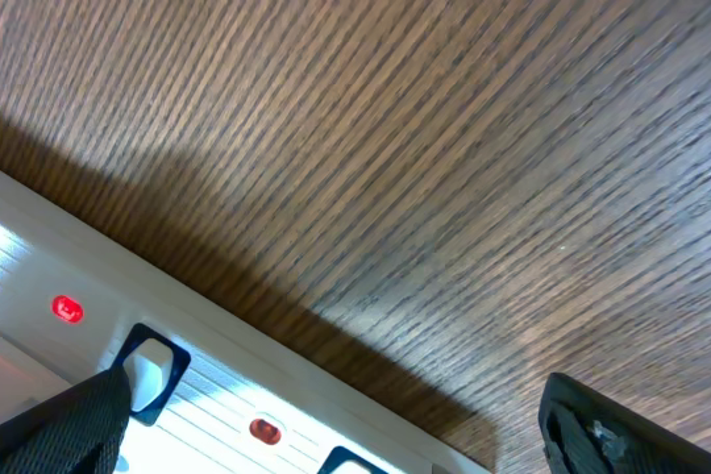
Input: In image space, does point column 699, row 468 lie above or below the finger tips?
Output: Below
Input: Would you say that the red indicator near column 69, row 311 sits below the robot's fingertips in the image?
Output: No
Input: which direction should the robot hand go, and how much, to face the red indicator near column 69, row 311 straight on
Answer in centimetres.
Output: Left 6.2cm / up 1.4cm
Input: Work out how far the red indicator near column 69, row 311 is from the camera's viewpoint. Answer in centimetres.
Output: 9.9cm
